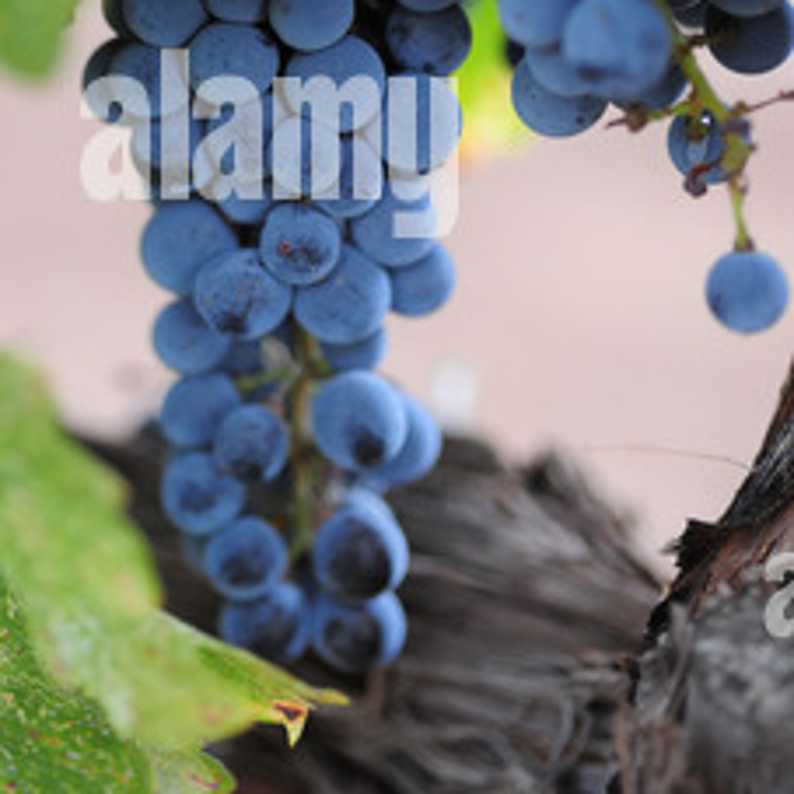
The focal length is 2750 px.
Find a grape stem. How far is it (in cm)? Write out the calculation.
Location: (722, 120)
Opposite edges: (659, 1), (753, 246)
Span in the image = sqrt((753 - 659)**2 + (246 - 1)**2) = 262 px
True span ~ 3.2 cm
Distance from the camera = focal length * true span / span in the image = 2750 * 3.2 / 262 = 33.6 cm
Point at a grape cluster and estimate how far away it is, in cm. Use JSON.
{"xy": [292, 176], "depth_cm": 37.7}
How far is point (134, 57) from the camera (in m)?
0.377
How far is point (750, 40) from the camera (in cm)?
34.9
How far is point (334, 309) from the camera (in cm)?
39.9
